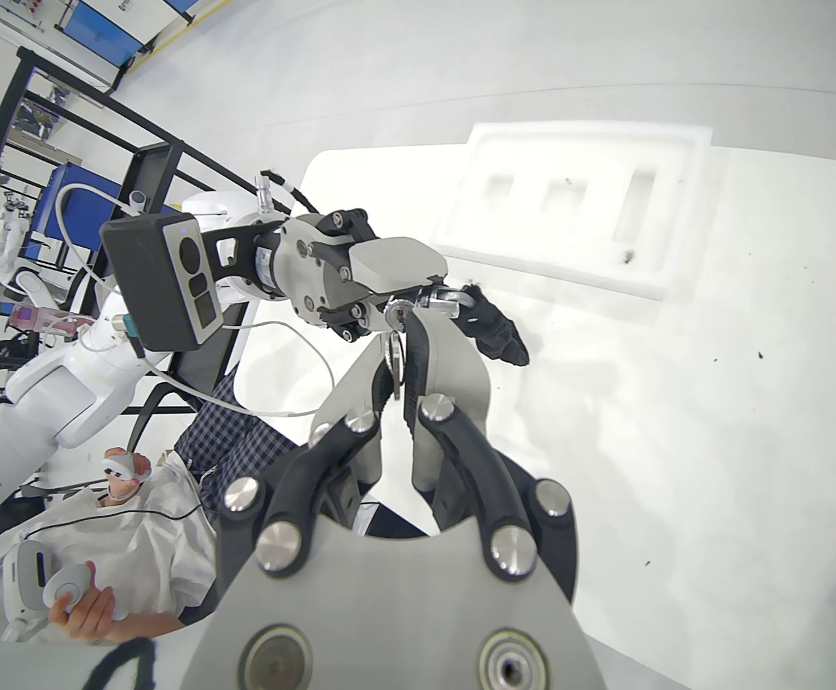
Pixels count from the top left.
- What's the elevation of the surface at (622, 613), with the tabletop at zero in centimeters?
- 0.0 centimeters.
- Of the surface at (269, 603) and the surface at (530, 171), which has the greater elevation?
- The surface at (269, 603).
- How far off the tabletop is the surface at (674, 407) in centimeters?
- 0.0 centimeters.
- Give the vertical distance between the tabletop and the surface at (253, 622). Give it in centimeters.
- 40.8 centimeters.
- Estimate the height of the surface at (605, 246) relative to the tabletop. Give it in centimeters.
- 3.1 centimeters.
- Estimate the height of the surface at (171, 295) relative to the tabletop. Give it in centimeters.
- 37.1 centimeters.
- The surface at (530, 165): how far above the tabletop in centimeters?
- 3.1 centimeters.
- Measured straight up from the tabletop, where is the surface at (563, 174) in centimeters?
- 2.9 centimeters.
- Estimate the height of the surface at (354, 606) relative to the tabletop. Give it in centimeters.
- 39.8 centimeters.
